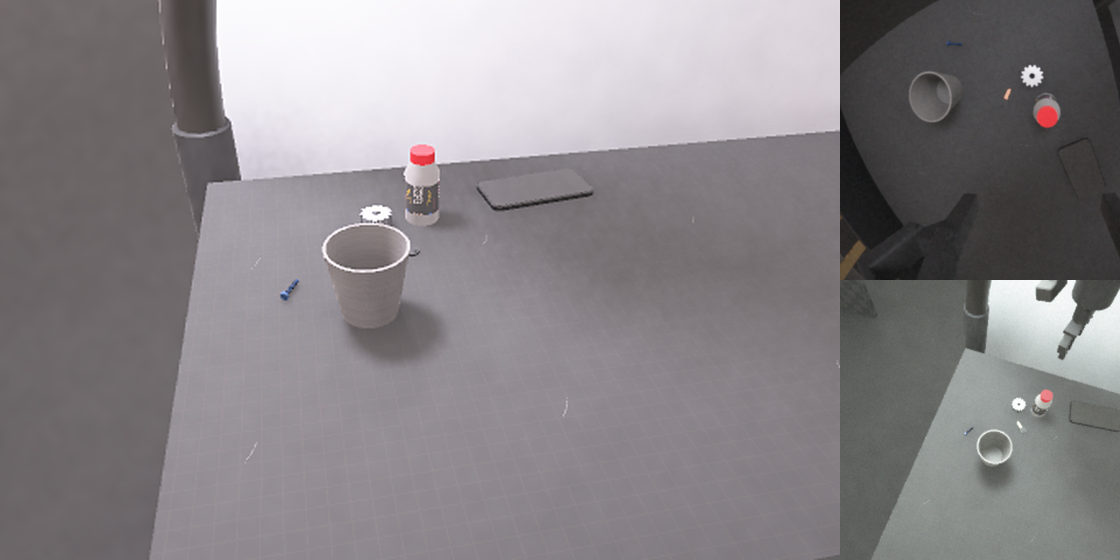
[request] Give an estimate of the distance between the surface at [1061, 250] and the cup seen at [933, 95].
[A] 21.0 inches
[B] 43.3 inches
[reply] A
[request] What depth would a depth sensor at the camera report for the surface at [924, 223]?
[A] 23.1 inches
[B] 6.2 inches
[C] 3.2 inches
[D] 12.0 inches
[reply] A
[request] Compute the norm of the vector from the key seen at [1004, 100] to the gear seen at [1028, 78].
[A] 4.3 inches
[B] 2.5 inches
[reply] B
